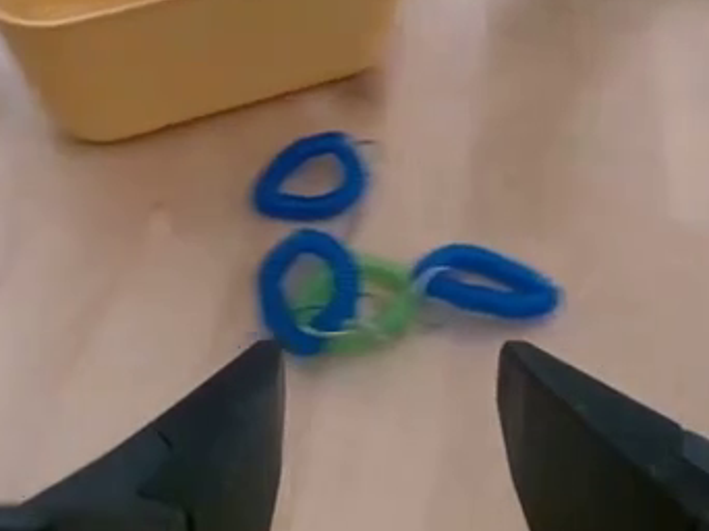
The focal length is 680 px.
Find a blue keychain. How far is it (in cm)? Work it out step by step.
Position in the image: (293, 208)
Endpoints: (253, 199), (361, 163)
Span in the image = √((361 - 253)² + (199 - 163)²) = 114 px
Physical span ≈ 5.3 cm
Distance from the camera = focal length · physical span / span in the image = 680 · 5.3 / 114 = 31.6 cm
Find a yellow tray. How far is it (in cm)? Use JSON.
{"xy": [164, 28], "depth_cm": 27.8}
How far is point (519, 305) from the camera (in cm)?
26.9
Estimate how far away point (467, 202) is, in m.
0.315
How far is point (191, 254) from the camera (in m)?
0.292
